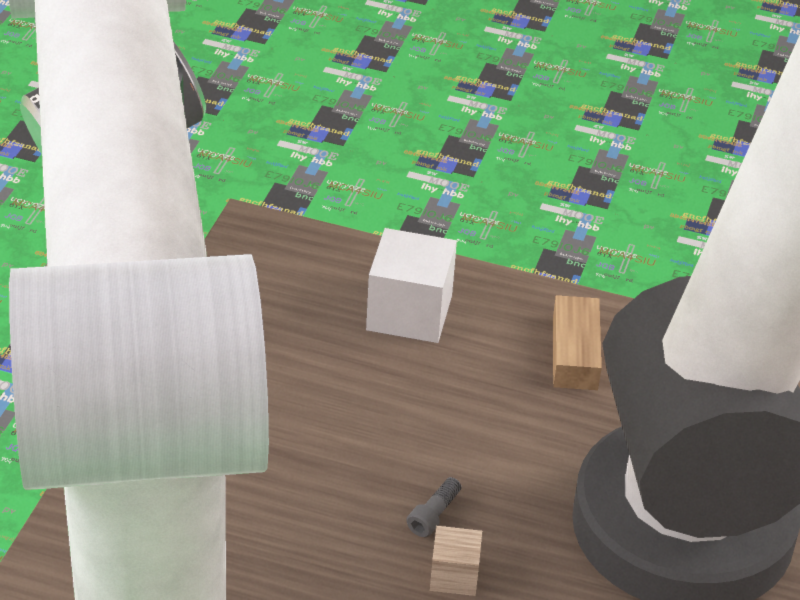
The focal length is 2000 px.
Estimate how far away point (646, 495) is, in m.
1.17
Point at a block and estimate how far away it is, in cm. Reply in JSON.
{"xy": [576, 343], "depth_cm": 138.2}
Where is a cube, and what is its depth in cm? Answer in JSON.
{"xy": [410, 285], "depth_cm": 137.7}
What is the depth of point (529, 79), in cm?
315.7
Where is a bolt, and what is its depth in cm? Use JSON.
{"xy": [433, 508], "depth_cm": 127.1}
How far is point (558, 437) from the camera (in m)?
1.34
